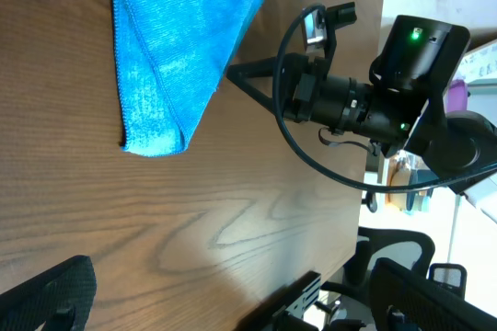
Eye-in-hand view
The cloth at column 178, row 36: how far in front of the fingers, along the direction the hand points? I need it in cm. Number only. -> 24.6
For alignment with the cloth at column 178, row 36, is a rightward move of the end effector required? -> no
